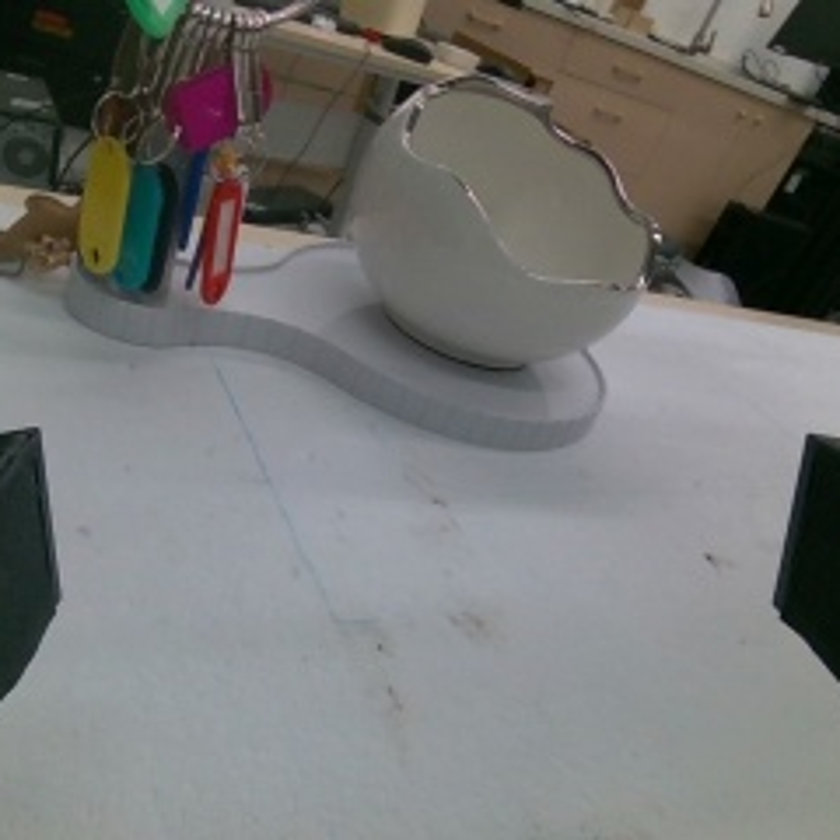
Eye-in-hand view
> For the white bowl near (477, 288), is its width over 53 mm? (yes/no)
yes
